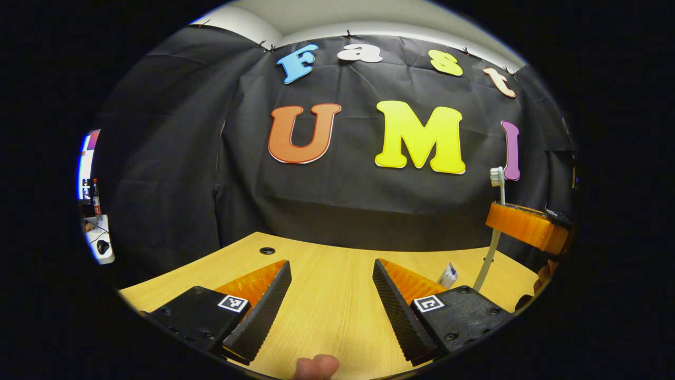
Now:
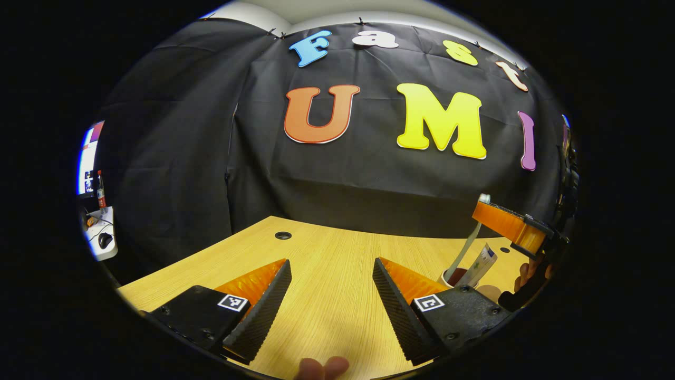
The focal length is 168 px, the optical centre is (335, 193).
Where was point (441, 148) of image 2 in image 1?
[418, 165]
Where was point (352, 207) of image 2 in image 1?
[332, 224]
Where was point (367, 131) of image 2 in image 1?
[346, 150]
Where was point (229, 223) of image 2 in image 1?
[217, 238]
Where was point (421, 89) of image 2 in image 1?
[400, 107]
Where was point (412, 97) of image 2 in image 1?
[391, 115]
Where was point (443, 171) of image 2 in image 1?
[421, 188]
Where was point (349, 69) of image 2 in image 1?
[332, 87]
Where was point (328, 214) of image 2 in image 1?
[310, 230]
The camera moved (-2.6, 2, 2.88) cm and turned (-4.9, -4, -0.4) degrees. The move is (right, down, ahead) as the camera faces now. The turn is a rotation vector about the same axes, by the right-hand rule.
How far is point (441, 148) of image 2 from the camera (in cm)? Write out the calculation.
Same point in image 1: (418, 165)
Lens distortion: too large to triangulate
Depth by eye ≈ 45.7 cm
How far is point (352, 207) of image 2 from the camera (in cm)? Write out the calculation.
Same point in image 1: (332, 224)
Lens distortion: small
Without the rotation = (332, 224) rotated by (4.9, 4, 0.4) degrees = (344, 209)
Parallax in x = 344 − 352 = -8 px, too small to triangulate
Depth by eye ≈ 55.6 cm
